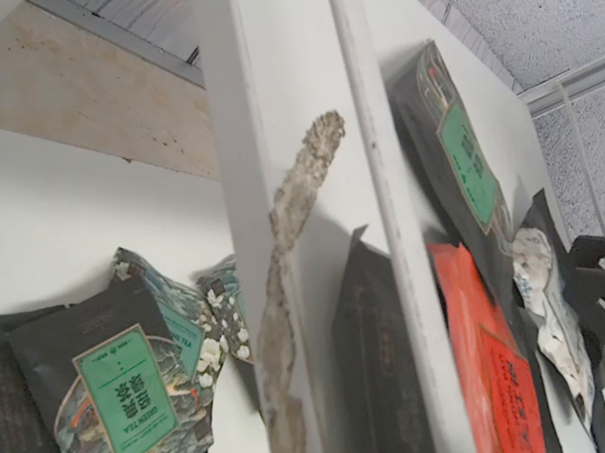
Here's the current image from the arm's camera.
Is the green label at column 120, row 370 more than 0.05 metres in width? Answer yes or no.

No.

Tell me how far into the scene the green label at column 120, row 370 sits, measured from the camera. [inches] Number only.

10.2

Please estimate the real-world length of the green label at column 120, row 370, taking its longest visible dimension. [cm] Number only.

4.8

